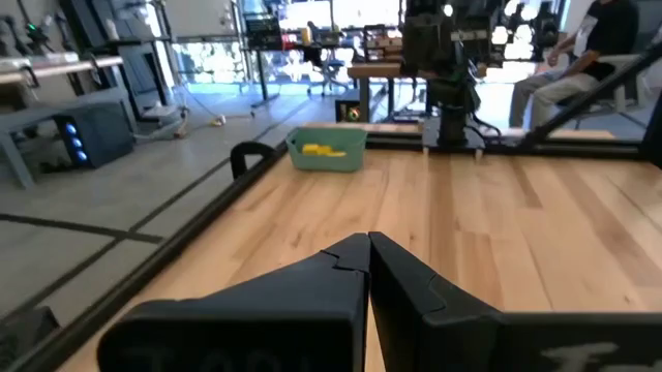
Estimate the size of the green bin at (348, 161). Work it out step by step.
True size ~ 14.8 cm
Edges: (289, 150), (363, 150)
Size in pixels = 363 - 289 = 74 px
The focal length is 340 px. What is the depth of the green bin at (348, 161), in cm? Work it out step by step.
Depth = focal length * true size / size in pixels = 340 * 14.8 / 74 = 68.0 cm
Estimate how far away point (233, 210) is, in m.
0.551
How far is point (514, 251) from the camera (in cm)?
42.3
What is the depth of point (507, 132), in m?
0.739
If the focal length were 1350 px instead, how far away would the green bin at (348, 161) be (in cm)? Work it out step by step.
Depth = focal length * true size / size in pixels = 1350 * 14.8 / 74 = 270.0 cm
